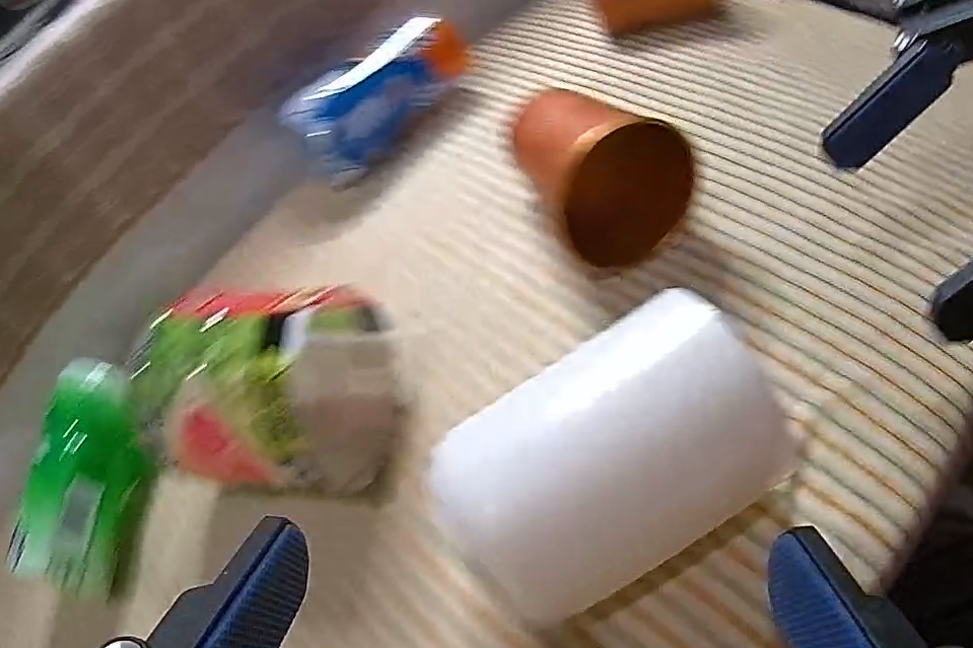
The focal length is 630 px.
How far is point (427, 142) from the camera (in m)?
0.393
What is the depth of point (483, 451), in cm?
17.4
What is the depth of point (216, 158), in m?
0.373
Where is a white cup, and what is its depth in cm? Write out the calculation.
Pixel: (643, 438)
Endpoints: (464, 556), (759, 364)
Size in pixels = √((759 - 464)² + (556 - 364)²) = 352 px
Actual size ≈ 9.9 cm
Depth = focal length · actual size / size in pixels = 630 · 9.9 / 352 = 17.7 cm
